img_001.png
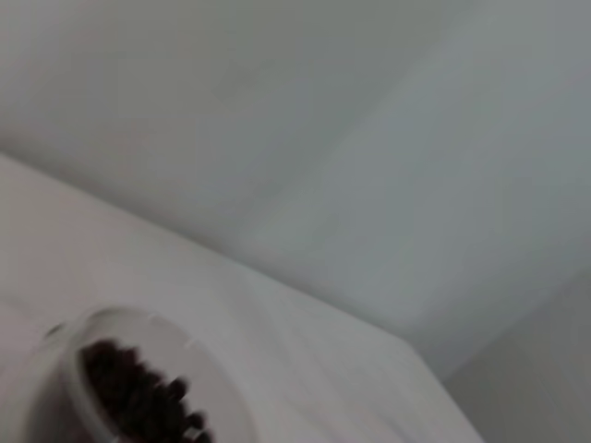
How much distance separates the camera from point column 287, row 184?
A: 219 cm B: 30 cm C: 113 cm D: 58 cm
D
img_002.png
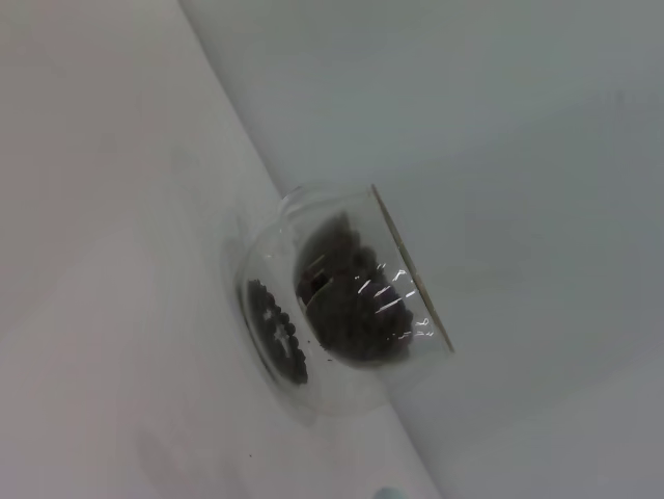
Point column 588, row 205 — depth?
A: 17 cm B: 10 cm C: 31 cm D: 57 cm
D
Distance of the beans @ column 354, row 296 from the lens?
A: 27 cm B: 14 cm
A
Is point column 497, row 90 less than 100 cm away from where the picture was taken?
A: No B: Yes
B
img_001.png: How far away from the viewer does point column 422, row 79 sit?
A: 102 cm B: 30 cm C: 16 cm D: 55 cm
D
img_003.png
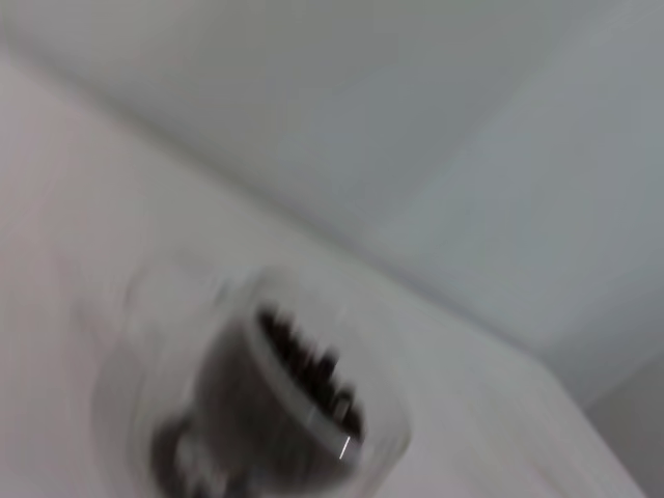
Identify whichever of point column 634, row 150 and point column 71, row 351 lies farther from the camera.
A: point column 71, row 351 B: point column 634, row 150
B
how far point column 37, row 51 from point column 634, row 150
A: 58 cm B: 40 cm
A
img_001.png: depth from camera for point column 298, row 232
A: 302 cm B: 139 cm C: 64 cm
C
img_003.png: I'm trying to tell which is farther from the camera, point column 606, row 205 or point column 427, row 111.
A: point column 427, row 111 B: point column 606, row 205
B
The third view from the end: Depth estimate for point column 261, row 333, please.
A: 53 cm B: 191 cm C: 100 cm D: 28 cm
A
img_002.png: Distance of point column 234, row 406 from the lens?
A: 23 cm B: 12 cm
A
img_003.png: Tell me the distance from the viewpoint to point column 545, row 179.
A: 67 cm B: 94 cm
A
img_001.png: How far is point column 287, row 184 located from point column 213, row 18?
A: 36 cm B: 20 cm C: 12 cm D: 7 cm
B
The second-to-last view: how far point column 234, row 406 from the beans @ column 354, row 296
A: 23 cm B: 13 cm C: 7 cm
C
